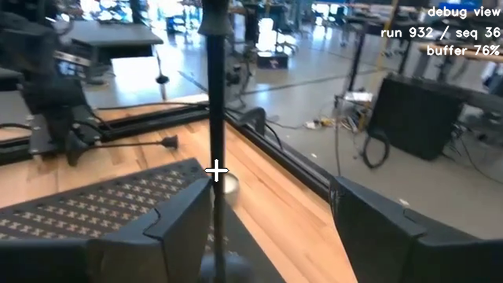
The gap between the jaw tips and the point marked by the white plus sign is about 2.6 cm.
